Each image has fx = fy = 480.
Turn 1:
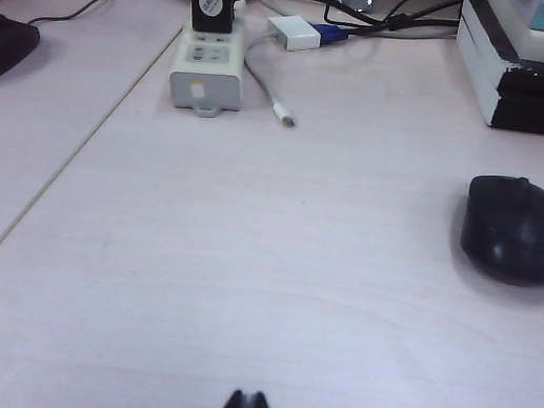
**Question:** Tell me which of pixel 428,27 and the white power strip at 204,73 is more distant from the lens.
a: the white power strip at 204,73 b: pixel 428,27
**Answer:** b: pixel 428,27

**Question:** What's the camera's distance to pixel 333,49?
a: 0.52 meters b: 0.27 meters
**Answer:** a: 0.52 meters

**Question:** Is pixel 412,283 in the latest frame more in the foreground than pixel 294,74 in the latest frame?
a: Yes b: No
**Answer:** a: Yes

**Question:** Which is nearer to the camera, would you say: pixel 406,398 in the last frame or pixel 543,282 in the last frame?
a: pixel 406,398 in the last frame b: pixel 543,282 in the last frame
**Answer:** a: pixel 406,398 in the last frame

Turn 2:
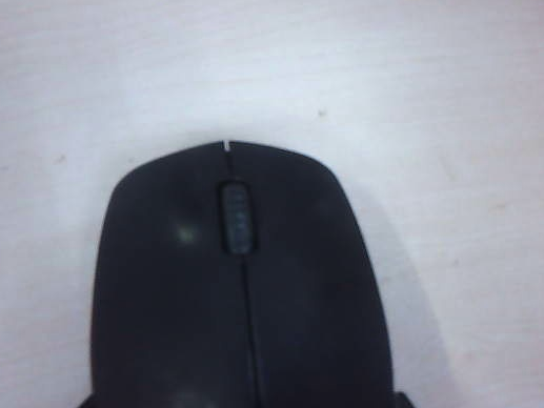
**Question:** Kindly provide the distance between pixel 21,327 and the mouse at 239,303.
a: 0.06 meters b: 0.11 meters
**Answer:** a: 0.06 meters

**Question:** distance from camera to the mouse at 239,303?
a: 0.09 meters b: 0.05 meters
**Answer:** a: 0.09 meters

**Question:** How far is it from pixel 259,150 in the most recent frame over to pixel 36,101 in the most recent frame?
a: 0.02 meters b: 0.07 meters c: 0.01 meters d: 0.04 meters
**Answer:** b: 0.07 meters

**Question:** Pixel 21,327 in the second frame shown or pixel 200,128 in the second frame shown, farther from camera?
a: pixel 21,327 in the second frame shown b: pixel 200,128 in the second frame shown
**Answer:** b: pixel 200,128 in the second frame shown

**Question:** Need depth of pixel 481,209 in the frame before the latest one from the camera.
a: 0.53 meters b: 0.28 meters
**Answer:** b: 0.28 meters

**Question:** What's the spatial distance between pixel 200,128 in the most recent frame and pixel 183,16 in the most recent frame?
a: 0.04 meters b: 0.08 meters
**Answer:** a: 0.04 meters

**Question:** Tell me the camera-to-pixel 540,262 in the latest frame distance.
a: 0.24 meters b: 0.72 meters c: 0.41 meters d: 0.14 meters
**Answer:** d: 0.14 meters

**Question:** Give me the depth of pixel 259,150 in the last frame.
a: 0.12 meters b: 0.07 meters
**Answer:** a: 0.12 meters

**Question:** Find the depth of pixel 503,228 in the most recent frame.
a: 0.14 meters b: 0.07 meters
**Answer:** a: 0.14 meters

